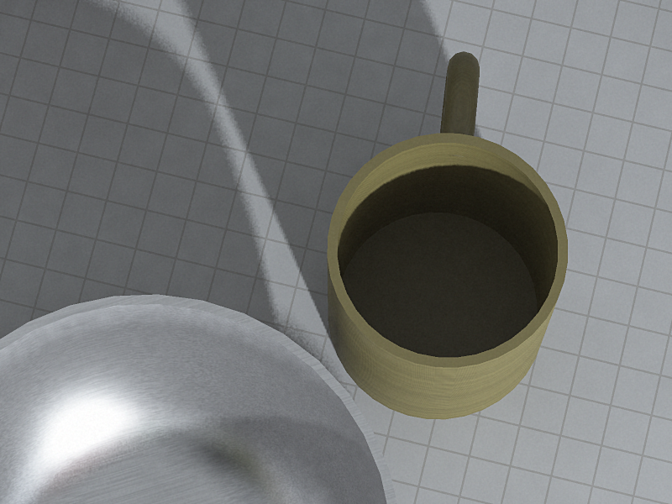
pixel (198, 357) ↔ the mug at (443, 265) distance (cm): 9.1
distance between pixel (286, 467) and pixel (321, 420) (cm): 2.7
estimated depth of the mug at (443, 265) (cm): 89.8
depth to pixel (274, 438) (cm): 87.0
camera range to pixel (321, 420) (cm): 85.3
